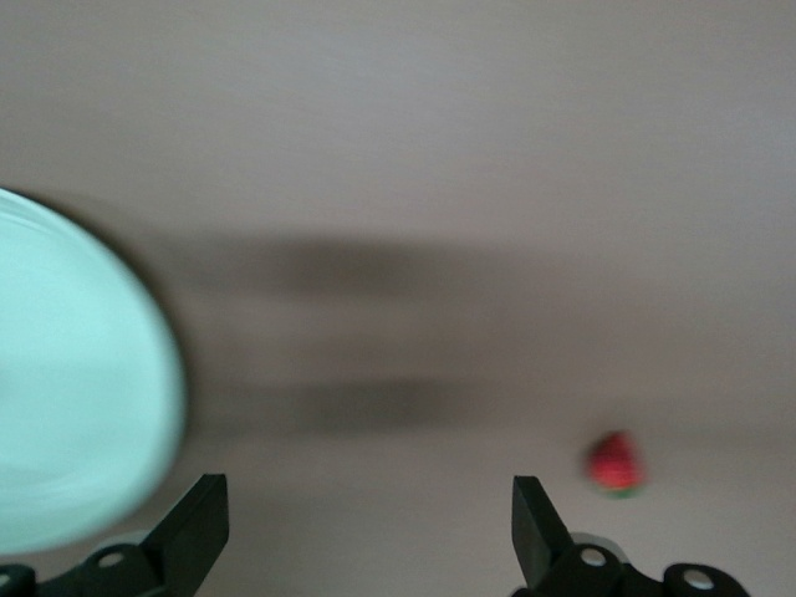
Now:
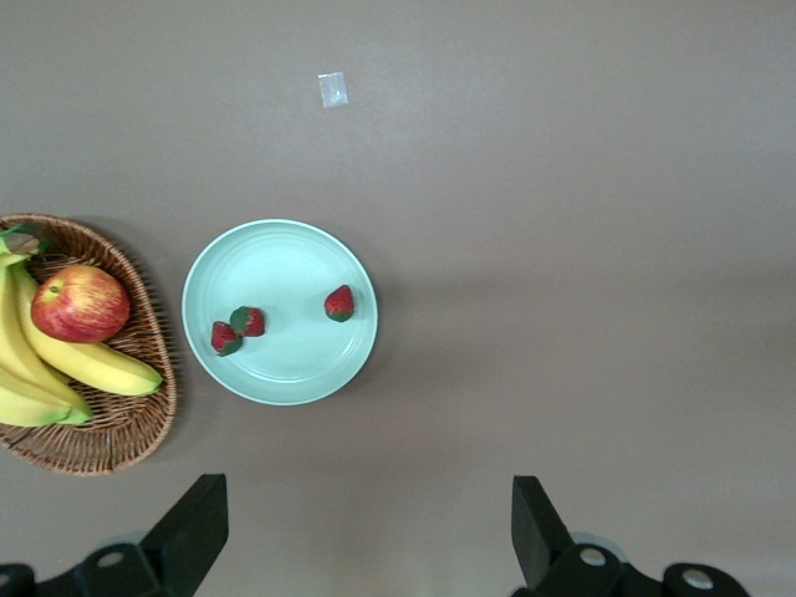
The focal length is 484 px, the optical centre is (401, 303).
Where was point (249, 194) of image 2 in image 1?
out of view
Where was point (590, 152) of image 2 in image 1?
[625, 145]
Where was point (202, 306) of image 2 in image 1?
out of view
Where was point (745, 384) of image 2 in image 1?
out of view
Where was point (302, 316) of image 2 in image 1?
[25, 377]
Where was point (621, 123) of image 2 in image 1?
[692, 100]
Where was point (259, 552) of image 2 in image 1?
out of view
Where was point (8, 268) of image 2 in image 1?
out of view
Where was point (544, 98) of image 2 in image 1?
[556, 20]
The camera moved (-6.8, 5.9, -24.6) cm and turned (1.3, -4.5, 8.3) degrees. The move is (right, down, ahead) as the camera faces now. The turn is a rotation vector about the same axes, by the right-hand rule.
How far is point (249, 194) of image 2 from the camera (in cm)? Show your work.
Match in image 1: out of view, so can't triangulate
Estimated depth ≈ 48.9 cm
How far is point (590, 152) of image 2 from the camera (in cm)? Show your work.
Match in image 1: (625, 145)
Lens distortion: small
Without the rotation = (625, 145) rotated by (-1.3, 4.5, -8.3) degrees = (645, 117)
Disparity in x = 645 - 590 = 55 px
Pixels from centre = 645 - 401 = 244 px
Depth = (focal length × move right - pixels from centre × move ahead) / disparity = (484 × (-6.8) - 244 × (-24.6)) / 55 = (-3291.2 - (-6002.4)) / 55 = 2711.2 / 55 = 49.3 cm
